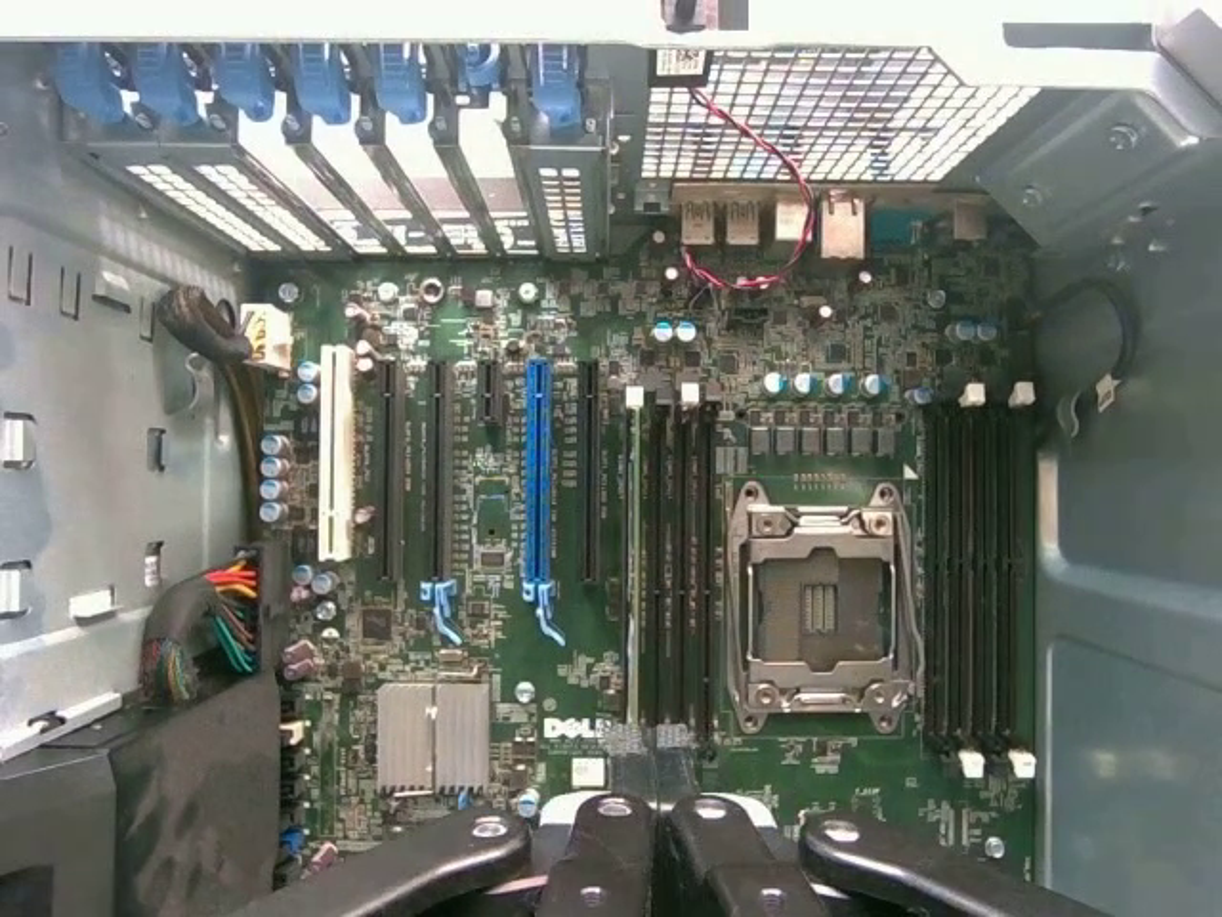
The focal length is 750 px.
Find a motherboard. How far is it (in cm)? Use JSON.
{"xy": [608, 511], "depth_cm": 31.4}
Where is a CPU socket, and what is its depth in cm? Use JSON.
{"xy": [821, 621], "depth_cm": 31.2}
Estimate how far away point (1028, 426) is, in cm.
31.5
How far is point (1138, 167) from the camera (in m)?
0.210
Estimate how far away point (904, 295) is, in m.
0.318
